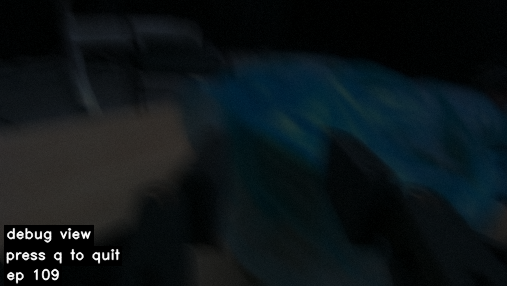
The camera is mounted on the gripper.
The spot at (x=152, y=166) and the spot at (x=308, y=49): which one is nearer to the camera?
The spot at (x=152, y=166).
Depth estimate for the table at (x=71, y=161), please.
~0.38 m.
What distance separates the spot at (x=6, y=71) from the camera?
~1.58 m.
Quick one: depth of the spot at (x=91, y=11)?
~1.65 m.
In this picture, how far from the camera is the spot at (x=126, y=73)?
~1.88 m.
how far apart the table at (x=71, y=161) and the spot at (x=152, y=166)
~0.11 m.
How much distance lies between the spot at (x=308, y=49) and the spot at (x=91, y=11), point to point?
~1.37 m.
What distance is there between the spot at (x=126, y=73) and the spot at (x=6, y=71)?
~0.66 m.
